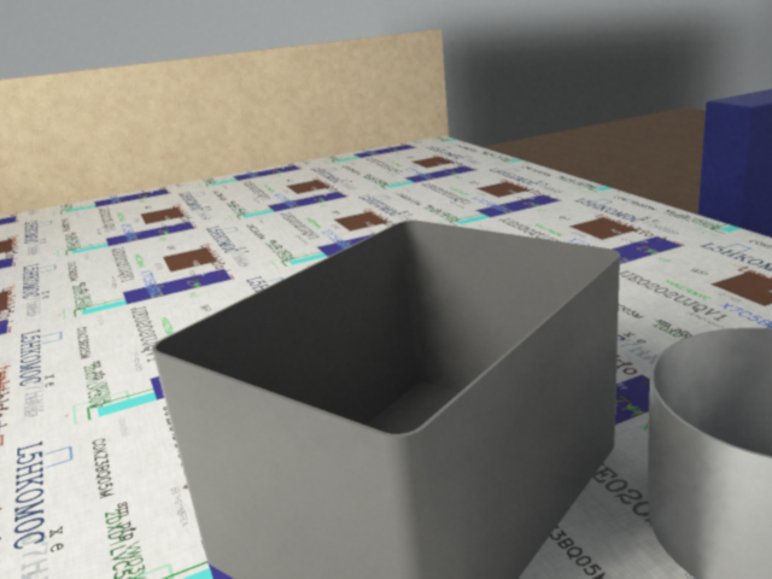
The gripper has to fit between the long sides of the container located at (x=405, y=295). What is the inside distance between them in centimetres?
17 cm
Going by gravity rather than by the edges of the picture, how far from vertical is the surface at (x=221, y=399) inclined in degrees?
0 degrees
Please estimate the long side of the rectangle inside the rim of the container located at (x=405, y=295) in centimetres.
23 cm
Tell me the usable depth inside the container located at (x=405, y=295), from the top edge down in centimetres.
14 cm
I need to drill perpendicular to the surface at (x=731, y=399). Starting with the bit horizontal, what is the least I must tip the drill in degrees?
2 degrees
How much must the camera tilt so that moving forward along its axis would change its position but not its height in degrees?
23 degrees
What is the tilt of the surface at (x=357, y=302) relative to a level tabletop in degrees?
90 degrees
